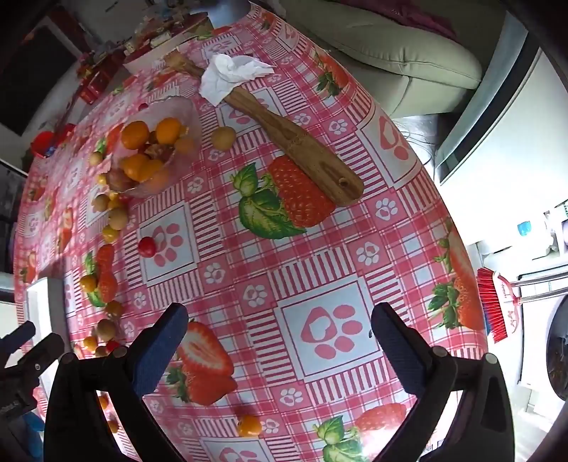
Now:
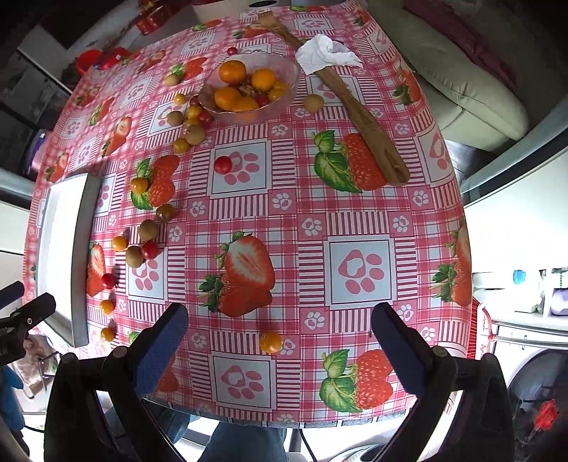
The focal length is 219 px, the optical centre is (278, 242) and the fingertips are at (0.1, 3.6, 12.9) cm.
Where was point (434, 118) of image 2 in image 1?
[372, 98]
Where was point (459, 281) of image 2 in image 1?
[464, 301]
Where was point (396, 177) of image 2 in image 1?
[345, 195]
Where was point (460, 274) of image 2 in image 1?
[463, 292]
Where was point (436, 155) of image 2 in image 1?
[390, 143]
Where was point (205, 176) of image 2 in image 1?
[137, 263]
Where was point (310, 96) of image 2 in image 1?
[218, 131]
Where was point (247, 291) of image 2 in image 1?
[210, 379]
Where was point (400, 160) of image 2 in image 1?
[345, 169]
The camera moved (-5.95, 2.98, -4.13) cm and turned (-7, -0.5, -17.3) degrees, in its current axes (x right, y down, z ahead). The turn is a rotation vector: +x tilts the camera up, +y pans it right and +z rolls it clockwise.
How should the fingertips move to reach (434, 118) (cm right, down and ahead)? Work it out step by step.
In image 1: (372, 98)
Lens distortion: too large to triangulate
Depth ≈ 16.9 cm
Right of the camera ≈ 17.5 cm
Down from the camera ≈ -14.0 cm
Offset = (right, down, depth) − fingertips = (17.5, -14.0, 16.9) − (0.1, 3.6, 12.9) = (17.4, -17.6, 4.0) cm
Between the fingers? no
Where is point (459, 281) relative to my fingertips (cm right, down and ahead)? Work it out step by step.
In image 1: (464, 301)
Lens distortion: too large to triangulate
Depth ≈ 16.1 cm
Right of the camera ≈ 18.1 cm
Down from the camera ≈ 4.0 cm
Offset = (right, down, depth) − fingertips = (18.1, 4.0, 16.1) − (0.1, 3.6, 12.9) = (18.0, 0.4, 3.2) cm
Between the fingers? no
